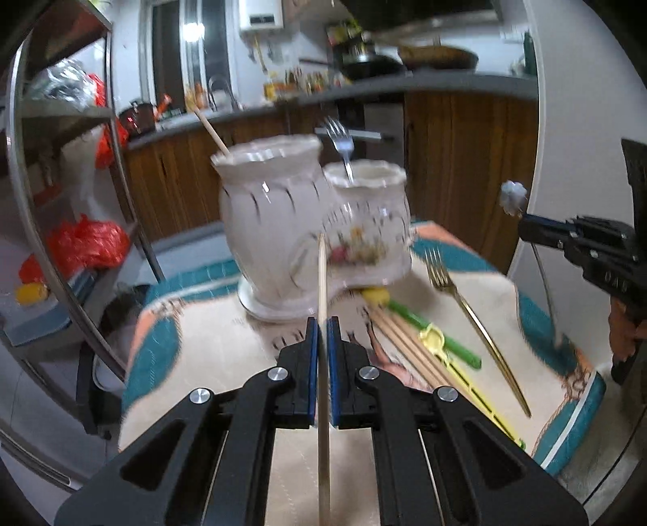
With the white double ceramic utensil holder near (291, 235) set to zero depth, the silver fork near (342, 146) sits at 3 inches.
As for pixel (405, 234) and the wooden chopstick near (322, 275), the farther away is pixel (405, 234).
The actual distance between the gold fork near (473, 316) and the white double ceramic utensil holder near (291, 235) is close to 7 inches.
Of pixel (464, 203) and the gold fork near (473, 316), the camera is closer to the gold fork near (473, 316).
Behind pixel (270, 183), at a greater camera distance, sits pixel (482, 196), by 12 inches.
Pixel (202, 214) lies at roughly 58 inches from the camera.
